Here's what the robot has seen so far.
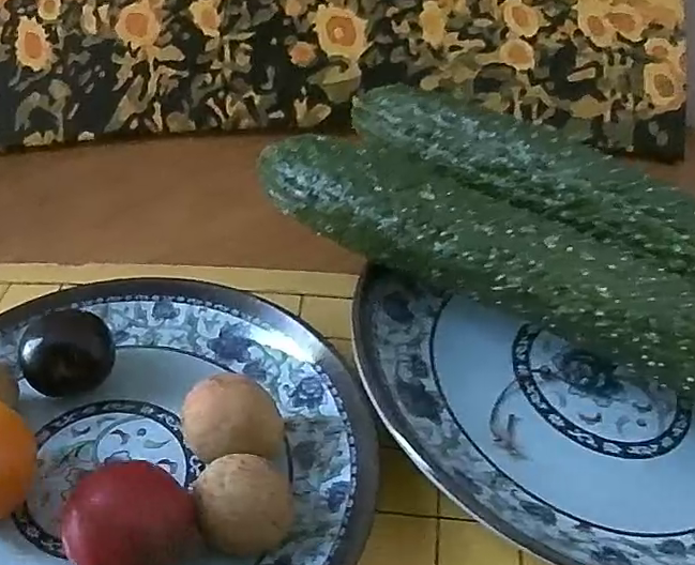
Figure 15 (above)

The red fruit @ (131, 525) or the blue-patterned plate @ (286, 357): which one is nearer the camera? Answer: red fruit
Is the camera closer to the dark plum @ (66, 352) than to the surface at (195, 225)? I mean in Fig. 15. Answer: yes
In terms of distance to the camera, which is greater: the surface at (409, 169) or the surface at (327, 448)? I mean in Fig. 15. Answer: surface at (409, 169)
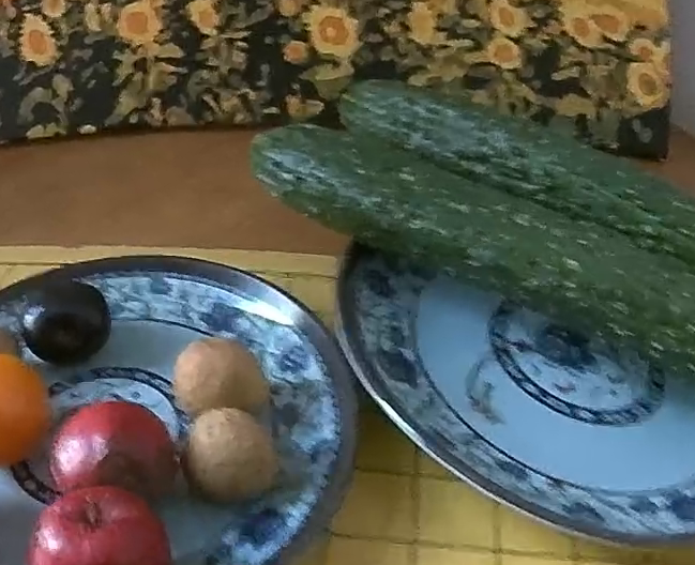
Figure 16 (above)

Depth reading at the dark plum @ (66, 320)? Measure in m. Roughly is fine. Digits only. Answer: 0.19
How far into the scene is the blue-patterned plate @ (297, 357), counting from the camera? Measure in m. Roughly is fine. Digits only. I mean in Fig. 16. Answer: 0.20
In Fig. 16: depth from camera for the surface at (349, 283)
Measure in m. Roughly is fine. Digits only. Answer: 0.22
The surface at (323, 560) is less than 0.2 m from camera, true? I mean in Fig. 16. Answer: yes
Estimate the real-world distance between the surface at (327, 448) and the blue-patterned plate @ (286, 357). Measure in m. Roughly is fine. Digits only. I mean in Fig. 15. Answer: 0.04
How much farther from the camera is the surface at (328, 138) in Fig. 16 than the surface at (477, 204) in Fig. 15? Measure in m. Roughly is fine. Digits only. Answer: 0.03
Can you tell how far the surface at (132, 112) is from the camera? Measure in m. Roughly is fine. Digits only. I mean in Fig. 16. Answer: 0.37
